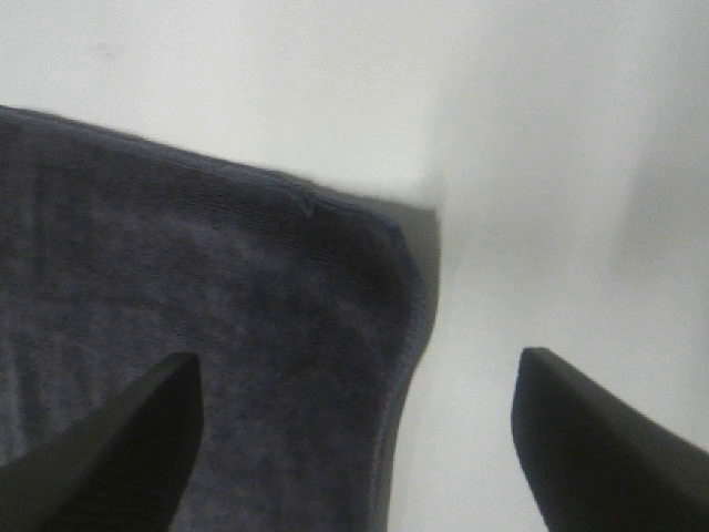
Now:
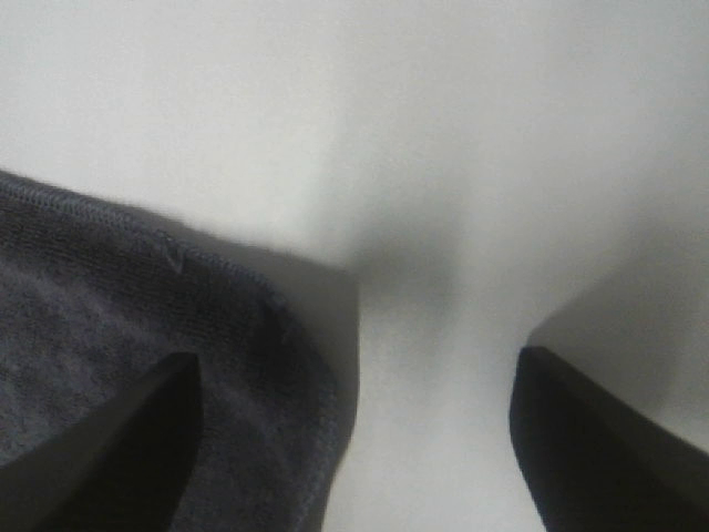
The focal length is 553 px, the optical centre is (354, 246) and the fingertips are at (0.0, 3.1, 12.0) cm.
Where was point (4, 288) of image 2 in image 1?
[164, 236]
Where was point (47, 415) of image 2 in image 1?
[184, 336]
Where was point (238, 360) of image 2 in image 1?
[351, 278]
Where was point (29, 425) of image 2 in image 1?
[166, 346]
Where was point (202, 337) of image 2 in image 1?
[325, 262]
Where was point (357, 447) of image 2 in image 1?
[435, 343]
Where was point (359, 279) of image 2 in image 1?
[443, 217]
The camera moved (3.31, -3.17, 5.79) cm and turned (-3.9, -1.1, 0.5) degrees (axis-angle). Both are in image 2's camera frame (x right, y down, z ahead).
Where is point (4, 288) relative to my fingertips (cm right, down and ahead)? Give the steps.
In image 1: (164, 236)
Lens distortion: small
With the camera's turn undone = (164, 236) rotated by (3.9, 1.1, -0.5) degrees = (175, 200)
Disparity in x = 175 - 4 = 171 px
Pixels from centre = 175 - 354 = -179 px
Depth = (focal length × move right - pixels from centre × move ahead) / disparity = (553 × 3.31 - (-179) × 5.79) / 171 = (1830.43 - (-1036.41)) / 171 = 2866.84 / 171 = 16.8 cm
Right of the camera = (x - centre x) × depth / focal length = (4 - 354) × 16.8 / 553 = -10.6 cm
Down from the camera = (y - centre y) × depth / focal length = (288 - 246) × 16.8 / 553 = 1.3 cm
From the fingertips = (right, down, depth) - fingertips = (-10.6, 1.3, 16.8) - (0.0, 3.1, 12.0) = (-10.6, -1.8, 4.8) cm
Between the fingers? no
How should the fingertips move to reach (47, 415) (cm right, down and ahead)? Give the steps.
In image 1: (184, 336)
Lens distortion: small
With the camera's turn undone = (184, 336) rotated by (3.9, 1.1, -0.5) degrees = (198, 299)
Disparity in x = 198 - 47 = 151 px
Pixels from centre = 198 - 354 = -156 px
Depth = (focal length × move right - pixels from centre × move ahead) / disparity = (553 × 3.31 - (-156) × 5.79) / 151 = (1830.43 - (-903.24)) / 151 = 2733.67 / 151 = 18.1 cm
Right of the camera ≈ -9.9 cm
Down from the camera ≈ 5.4 cm
From the fingertips = (right, down, depth) - fingertips = (-9.9, 5.4, 18.1) - (0.0, 3.1, 12.0) = (-9.9, 2.3, 6.1) cm
Between the fingers? no
